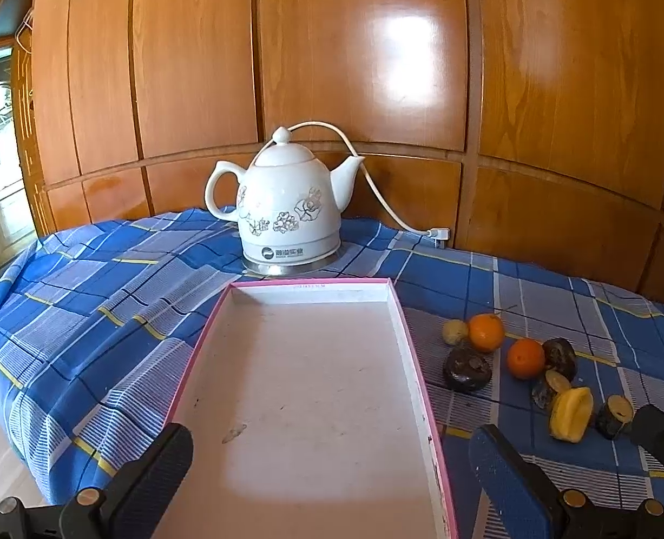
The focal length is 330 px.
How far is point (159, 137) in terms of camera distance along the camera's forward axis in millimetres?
694

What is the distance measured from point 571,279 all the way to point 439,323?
0.964 feet

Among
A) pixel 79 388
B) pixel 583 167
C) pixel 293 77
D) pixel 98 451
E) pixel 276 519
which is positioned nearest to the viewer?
pixel 276 519

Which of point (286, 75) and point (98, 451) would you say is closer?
point (98, 451)

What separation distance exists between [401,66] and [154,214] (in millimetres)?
707

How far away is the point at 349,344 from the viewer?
315mm

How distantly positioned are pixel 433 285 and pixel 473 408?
202 mm

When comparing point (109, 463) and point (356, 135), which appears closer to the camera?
point (109, 463)

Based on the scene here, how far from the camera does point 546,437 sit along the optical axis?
209 mm

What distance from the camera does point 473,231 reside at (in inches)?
21.36

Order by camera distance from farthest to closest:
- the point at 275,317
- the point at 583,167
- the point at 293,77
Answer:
the point at 293,77, the point at 583,167, the point at 275,317

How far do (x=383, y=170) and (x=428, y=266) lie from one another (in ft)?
0.644

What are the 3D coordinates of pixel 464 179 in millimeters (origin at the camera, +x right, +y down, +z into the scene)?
(219, -158, 517)

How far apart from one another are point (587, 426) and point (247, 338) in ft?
1.146

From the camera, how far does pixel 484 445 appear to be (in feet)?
0.285

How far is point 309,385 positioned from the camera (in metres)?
0.267

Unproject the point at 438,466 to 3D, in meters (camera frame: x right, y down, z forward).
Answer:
(0.066, 0.117, 0.169)

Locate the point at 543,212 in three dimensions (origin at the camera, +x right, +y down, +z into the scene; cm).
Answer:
(35.3, -11.2, 47.6)

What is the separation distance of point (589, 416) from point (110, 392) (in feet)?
1.463

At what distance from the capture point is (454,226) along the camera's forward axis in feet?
1.816

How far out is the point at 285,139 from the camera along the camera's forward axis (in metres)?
0.438

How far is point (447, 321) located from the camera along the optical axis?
354 millimetres

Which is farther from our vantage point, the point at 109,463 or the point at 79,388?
the point at 79,388
